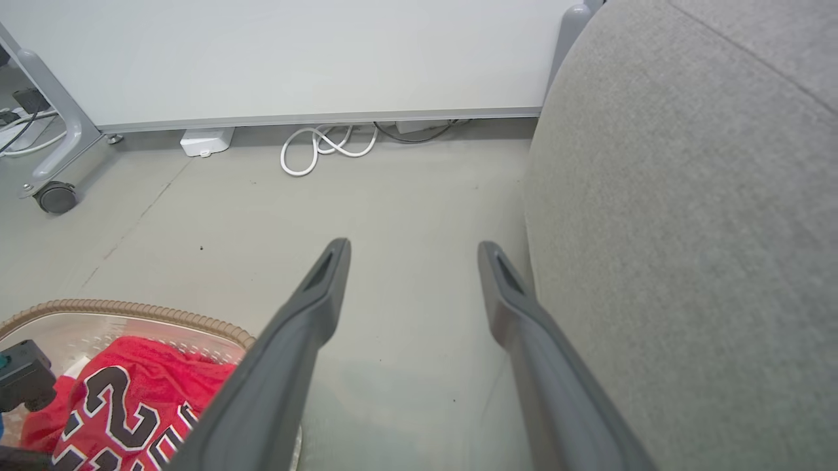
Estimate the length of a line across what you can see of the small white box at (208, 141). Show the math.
True size ≈ 10.2 cm
Edges: (180, 143), (230, 141)
Size in the image = √((230 − 180)² + (143 − 141)²) = 50 px
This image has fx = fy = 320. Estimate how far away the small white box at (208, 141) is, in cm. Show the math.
Distance = focal length × true size / size in the image = 320 × 10.2 / 50 = 65.3 cm
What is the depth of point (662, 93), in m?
0.152
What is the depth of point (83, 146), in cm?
63.4
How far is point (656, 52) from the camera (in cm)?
16.5
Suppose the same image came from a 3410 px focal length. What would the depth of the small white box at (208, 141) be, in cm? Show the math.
Distance = focal length × true size / size in the image = 3410 × 10.2 / 50 = 695.6 cm
